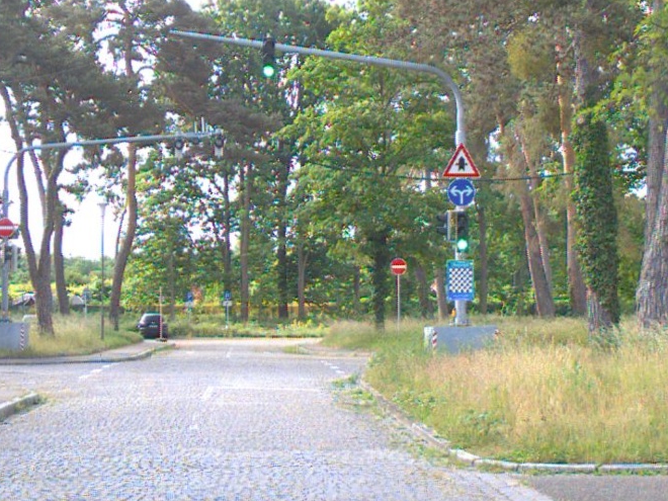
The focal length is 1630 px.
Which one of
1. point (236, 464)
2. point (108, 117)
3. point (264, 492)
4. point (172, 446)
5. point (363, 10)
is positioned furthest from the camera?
point (363, 10)

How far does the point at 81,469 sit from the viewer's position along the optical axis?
1562 centimetres

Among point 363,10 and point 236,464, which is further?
point 363,10

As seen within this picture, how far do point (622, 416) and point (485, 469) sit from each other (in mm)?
1695

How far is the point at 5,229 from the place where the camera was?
172ft

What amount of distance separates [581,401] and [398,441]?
2.44 meters

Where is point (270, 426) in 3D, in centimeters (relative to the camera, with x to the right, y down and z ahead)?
(-83, 220, 2136)

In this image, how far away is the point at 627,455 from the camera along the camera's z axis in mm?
16549

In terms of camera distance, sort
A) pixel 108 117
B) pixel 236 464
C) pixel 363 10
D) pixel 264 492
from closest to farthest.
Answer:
pixel 264 492 < pixel 236 464 < pixel 108 117 < pixel 363 10

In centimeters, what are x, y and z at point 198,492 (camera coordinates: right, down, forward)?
(-111, 189, 1333)

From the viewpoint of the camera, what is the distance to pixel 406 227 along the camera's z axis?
66400 mm

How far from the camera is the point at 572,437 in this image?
56.2ft

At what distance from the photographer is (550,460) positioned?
55.2 ft

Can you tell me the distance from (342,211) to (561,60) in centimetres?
2460

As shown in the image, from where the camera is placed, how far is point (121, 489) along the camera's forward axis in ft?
44.8

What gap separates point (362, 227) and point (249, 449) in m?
45.2

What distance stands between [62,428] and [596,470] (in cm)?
840

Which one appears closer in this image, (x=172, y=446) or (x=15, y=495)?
(x=15, y=495)

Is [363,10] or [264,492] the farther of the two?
[363,10]

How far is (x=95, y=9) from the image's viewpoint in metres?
78.0

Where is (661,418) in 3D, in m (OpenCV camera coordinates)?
(3.58, 1.76, 17.99)

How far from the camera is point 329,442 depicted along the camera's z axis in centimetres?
1919

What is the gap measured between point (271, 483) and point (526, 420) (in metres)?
4.45
